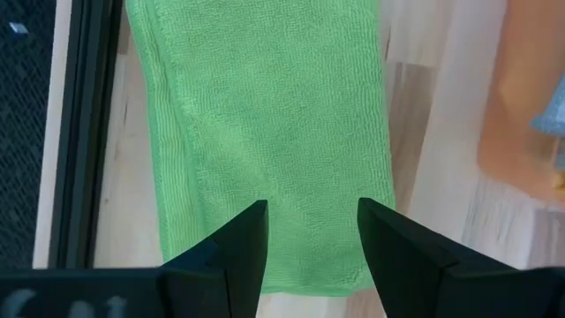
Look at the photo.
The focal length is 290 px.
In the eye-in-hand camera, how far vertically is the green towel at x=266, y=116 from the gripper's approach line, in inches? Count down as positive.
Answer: -0.8
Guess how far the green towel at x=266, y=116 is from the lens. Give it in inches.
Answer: 7.4
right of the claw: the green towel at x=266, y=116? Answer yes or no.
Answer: no
